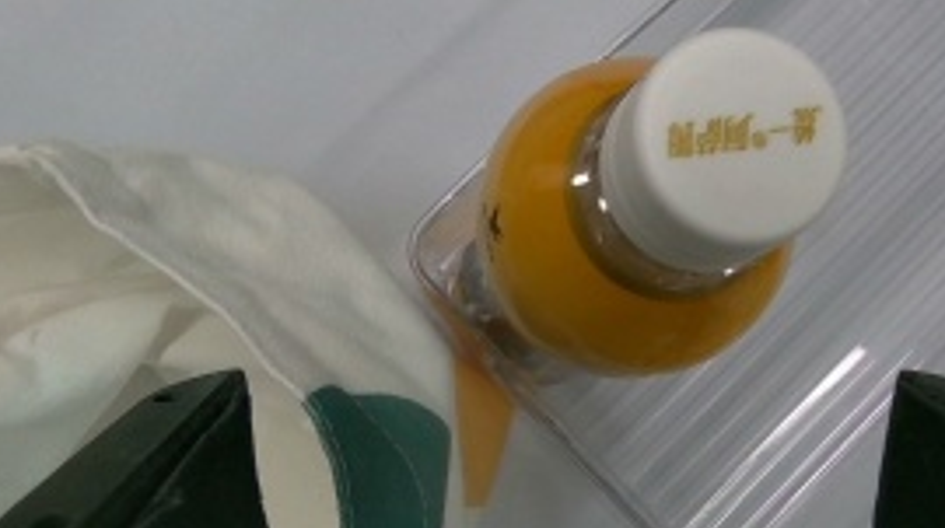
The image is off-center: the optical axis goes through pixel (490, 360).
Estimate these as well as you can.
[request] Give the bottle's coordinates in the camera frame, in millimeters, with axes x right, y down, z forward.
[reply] 22, -25, 95
